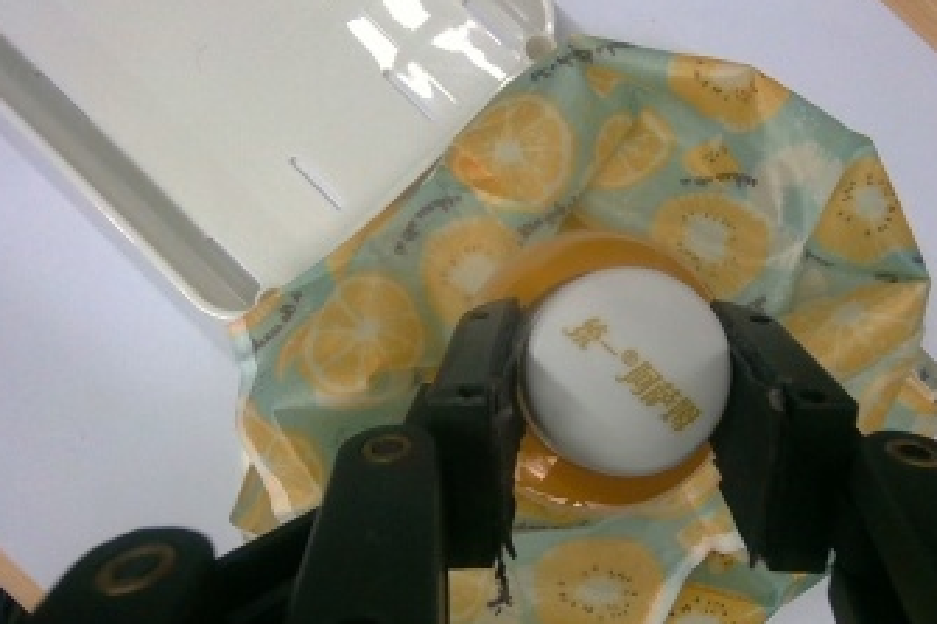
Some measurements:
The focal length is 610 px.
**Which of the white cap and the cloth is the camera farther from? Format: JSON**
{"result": "cloth"}

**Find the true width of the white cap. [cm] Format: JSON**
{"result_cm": 3.2}

